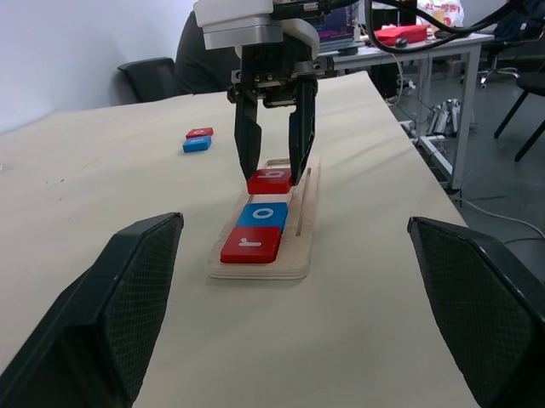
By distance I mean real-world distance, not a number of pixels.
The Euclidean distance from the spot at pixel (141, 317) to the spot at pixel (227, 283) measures 5.0in.
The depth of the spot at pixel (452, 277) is 3.1in.
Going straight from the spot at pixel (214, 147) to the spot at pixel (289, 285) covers 11.4in.
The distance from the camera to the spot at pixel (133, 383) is 2.7in.
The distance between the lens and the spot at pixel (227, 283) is 7.7in.
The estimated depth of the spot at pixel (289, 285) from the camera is 7.4in.
